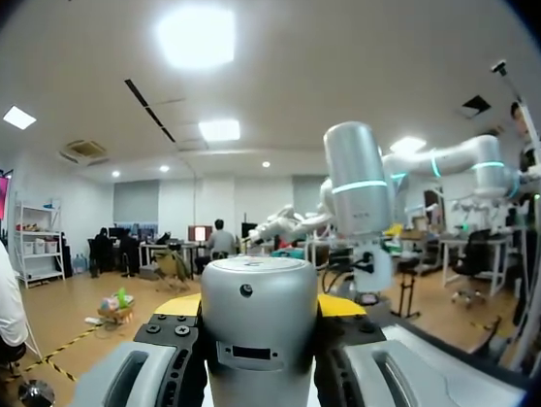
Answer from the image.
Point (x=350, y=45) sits one hundred thirty-six centimetres from the camera.
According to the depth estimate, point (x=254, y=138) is three hundred forty-three centimetres from the camera.
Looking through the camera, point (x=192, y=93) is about two hundred four centimetres away.
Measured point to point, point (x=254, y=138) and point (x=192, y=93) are one hundred fifty-three centimetres apart.
